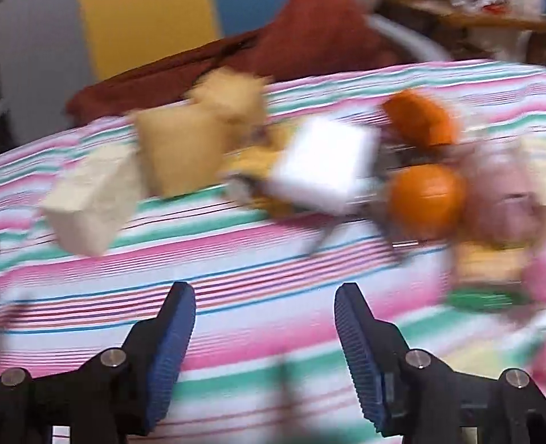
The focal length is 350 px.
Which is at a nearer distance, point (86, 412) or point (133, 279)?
point (86, 412)

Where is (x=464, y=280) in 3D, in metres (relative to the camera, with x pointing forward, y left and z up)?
(0.187, -0.115, -0.037)

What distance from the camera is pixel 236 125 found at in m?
0.34

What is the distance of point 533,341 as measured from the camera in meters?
0.16

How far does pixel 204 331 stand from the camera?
0.20 m

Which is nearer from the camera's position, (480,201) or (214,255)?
(480,201)

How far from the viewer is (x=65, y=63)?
83.7cm

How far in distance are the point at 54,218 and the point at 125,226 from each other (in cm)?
6.5

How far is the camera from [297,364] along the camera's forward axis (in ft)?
0.60

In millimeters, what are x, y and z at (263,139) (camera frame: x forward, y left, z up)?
(281, 8, 67)

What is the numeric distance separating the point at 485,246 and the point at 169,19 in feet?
3.11

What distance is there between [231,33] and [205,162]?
73.2cm

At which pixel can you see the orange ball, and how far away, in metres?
(426, 201), 0.211 metres

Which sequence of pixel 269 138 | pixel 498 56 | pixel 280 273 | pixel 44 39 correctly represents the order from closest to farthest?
pixel 280 273 → pixel 269 138 → pixel 44 39 → pixel 498 56

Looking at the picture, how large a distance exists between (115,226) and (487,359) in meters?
0.29

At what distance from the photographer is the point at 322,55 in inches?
19.47

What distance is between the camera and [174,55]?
2.856 feet

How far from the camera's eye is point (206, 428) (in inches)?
6.20
